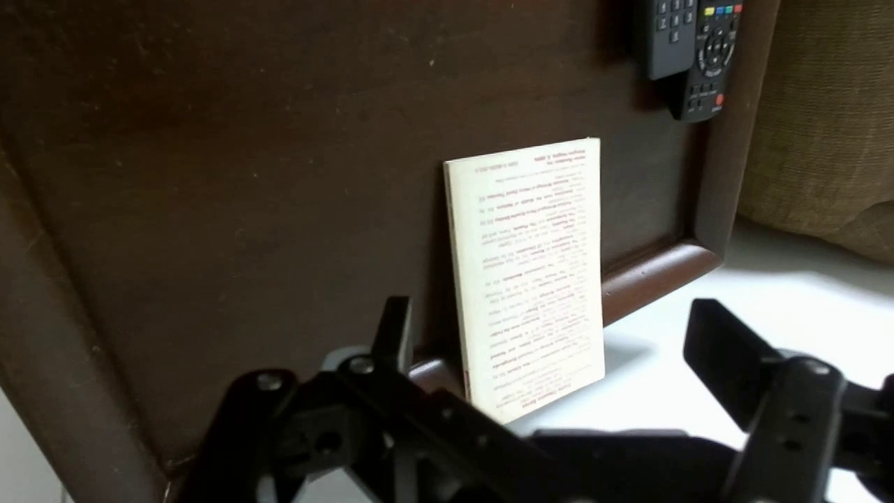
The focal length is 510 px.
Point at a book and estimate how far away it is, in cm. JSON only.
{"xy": [522, 193], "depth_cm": 33.0}
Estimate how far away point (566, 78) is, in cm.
33.2
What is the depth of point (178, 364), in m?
0.27
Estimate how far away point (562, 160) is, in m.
0.34
